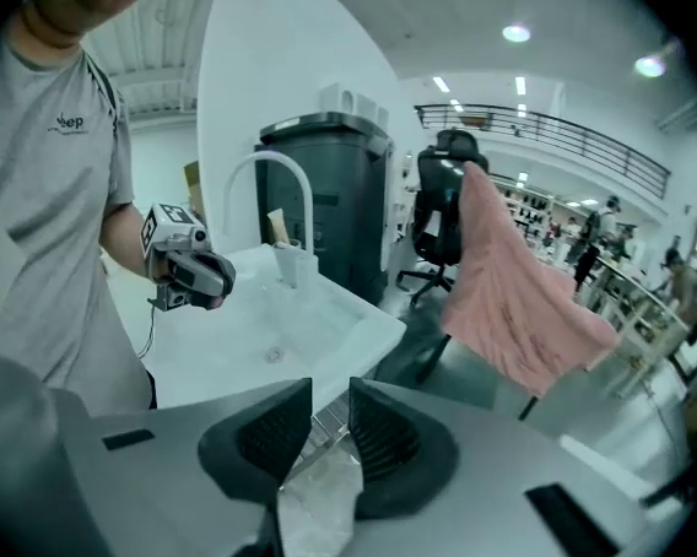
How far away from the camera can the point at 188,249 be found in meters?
0.214

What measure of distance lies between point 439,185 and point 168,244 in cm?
127.2

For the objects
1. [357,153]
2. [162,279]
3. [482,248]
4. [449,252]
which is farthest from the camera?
[449,252]

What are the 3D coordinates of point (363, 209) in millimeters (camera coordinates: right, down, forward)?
(66, -289, 751)

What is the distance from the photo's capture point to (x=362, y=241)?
819mm

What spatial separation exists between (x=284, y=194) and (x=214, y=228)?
1.202 ft

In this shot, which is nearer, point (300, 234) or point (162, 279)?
point (162, 279)

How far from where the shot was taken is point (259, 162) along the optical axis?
0.747 meters

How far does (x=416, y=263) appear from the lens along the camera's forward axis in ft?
6.935

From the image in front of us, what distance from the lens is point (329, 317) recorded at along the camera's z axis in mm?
474

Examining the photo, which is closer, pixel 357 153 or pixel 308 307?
pixel 308 307

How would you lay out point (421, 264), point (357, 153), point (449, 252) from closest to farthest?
point (357, 153) < point (449, 252) < point (421, 264)

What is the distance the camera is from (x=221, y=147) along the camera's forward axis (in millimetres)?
615

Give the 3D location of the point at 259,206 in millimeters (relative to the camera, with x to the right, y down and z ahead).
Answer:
(-428, -356, 815)

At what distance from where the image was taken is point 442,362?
0.931m

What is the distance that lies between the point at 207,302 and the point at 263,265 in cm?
45.0

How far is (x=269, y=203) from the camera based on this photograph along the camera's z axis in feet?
2.675

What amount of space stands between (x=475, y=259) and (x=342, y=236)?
0.496 m

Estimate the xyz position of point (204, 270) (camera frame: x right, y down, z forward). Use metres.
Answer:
(-0.179, -0.012, 0.192)

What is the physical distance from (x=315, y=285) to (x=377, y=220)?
53.3 cm

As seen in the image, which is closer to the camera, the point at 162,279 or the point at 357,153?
the point at 162,279

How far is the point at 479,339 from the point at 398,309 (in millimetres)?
722

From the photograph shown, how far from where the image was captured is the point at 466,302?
57.8cm
